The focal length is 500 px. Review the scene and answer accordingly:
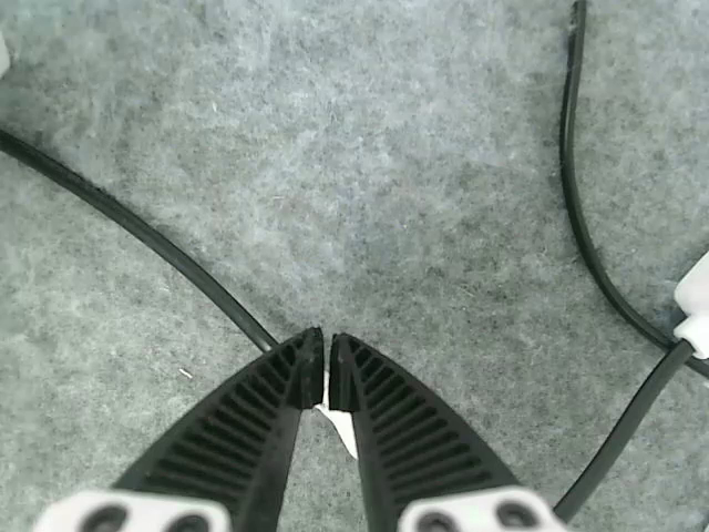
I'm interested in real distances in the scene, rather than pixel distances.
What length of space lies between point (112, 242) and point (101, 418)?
5.5cm

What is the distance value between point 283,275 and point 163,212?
4.0 centimetres

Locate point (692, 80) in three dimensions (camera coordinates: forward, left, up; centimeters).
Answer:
(15.3, -10.0, 5.7)

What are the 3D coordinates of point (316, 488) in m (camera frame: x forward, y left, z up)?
(0.159, 0.016, -0.070)

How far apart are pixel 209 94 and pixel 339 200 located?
0.049 m

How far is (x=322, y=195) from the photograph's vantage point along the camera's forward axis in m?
0.152

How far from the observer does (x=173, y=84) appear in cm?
14.7

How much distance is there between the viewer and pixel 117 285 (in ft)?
0.497

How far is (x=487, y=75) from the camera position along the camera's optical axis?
0.150 metres

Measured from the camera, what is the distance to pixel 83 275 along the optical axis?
5.93 inches

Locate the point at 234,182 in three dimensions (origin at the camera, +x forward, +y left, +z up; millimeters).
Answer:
(150, 39, 25)

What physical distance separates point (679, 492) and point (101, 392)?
0.189m

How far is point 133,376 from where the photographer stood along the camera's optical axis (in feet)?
0.505

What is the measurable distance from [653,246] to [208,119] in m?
0.142

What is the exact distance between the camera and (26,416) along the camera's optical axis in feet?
0.504

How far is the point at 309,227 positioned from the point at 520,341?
7.5 cm

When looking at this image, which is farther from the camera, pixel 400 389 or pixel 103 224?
pixel 103 224

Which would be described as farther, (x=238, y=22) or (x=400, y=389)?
(x=238, y=22)

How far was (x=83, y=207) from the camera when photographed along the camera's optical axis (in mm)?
149

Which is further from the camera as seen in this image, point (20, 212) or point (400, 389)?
point (20, 212)

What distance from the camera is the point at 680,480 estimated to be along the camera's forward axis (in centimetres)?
16.5
